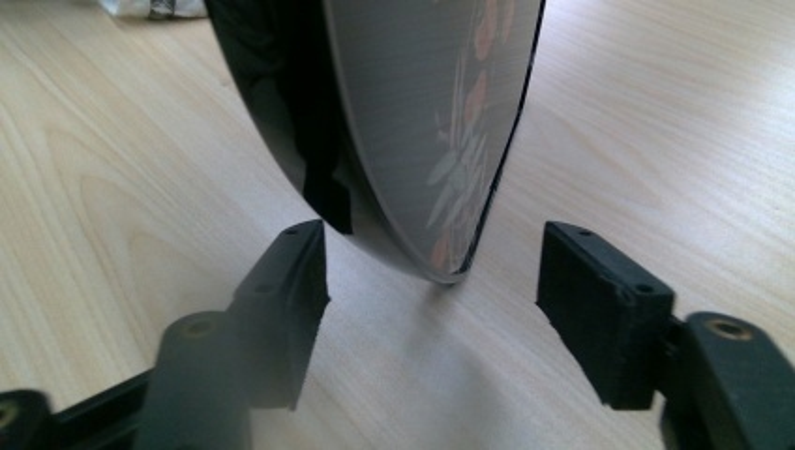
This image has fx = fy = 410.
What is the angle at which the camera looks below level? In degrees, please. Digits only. 54
